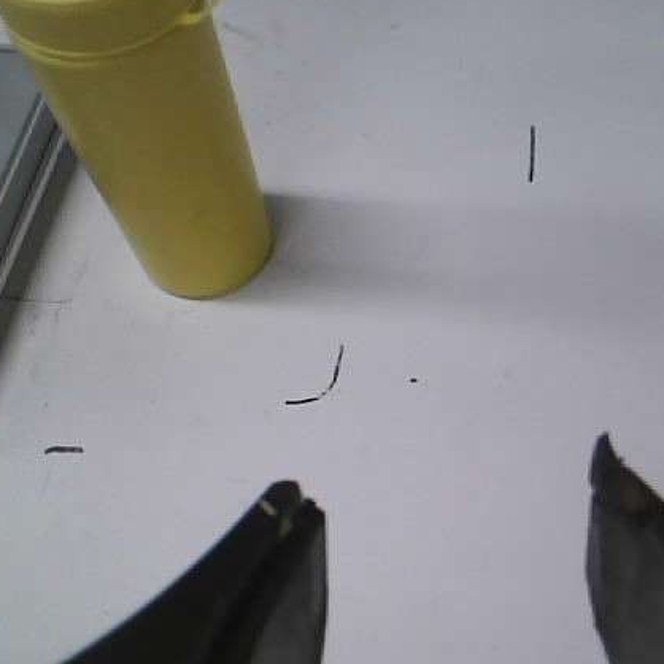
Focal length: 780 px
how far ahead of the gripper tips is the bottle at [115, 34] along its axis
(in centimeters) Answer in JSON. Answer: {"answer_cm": 15.3}
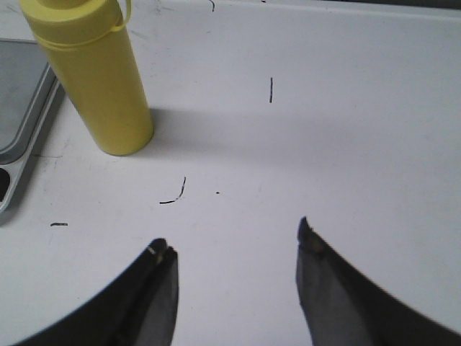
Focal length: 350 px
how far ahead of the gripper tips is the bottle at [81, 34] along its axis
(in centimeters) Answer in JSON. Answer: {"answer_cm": 15.3}
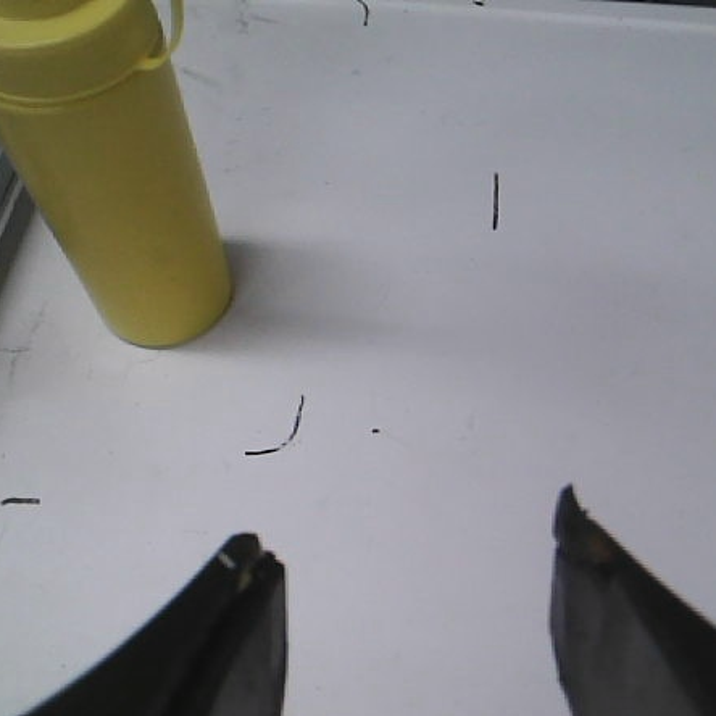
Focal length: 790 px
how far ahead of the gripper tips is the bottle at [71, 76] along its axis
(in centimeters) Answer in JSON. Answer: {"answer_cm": 15.3}
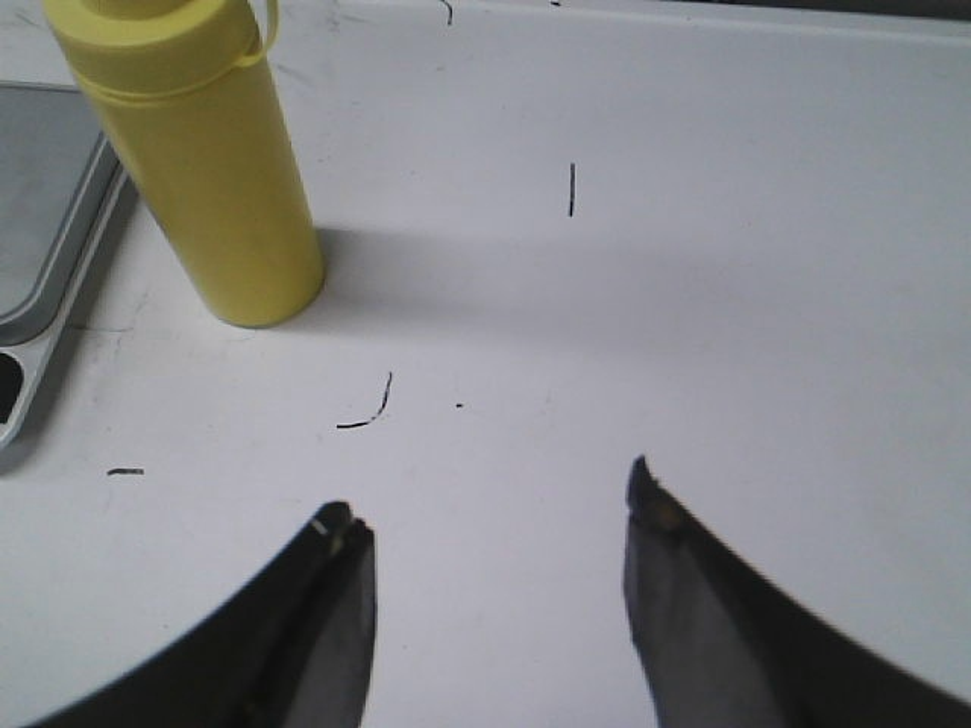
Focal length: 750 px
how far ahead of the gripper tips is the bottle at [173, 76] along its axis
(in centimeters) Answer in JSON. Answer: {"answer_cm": 15.4}
